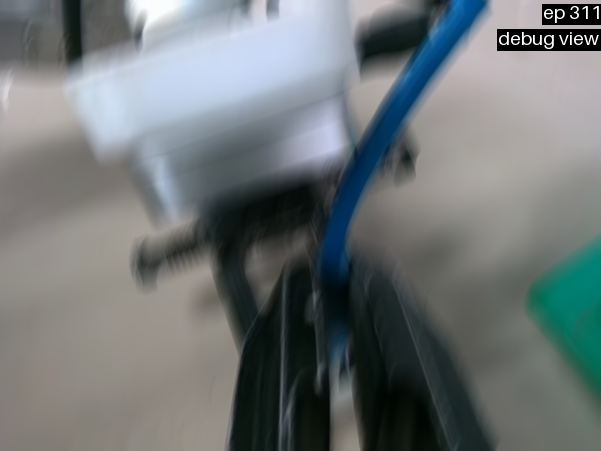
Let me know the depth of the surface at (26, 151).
approx. 0.266 meters
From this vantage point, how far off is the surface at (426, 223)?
approx. 0.177 meters
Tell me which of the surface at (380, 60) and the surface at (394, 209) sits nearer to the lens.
the surface at (380, 60)
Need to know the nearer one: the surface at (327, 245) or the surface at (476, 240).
the surface at (327, 245)
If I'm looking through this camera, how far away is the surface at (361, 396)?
approx. 0.070 meters
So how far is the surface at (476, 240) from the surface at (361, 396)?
approx. 0.123 meters
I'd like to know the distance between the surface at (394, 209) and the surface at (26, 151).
approx. 0.262 meters
